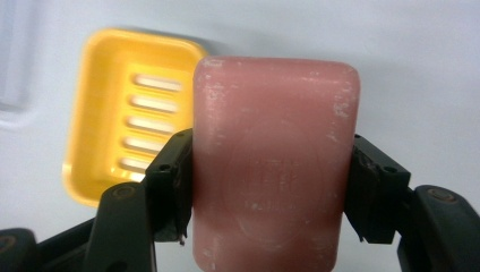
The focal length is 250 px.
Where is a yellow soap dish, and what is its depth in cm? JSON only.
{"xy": [134, 105], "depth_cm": 19.8}
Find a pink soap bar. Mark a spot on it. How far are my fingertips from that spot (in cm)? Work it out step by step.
Where the fingertips would meet: pixel (259, 150), depth ≈ 11.2 cm
Pink soap bar: pixel (275, 107), depth ≈ 6.5 cm
Ahead = object depth - fingertip depth = 6.5 - 11.2 = -4.7 cm
Right of the fingertips ≈ 0.1 cm
Down from the fingertips ≈ -1.4 cm
Straight-line distance = √(ahead² + right² + down²) = √((-4.7)² + 0.1² + (-1.4)²) = 4.9 cm
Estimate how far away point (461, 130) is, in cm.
19.2
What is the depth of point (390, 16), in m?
0.19
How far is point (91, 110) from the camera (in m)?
0.18
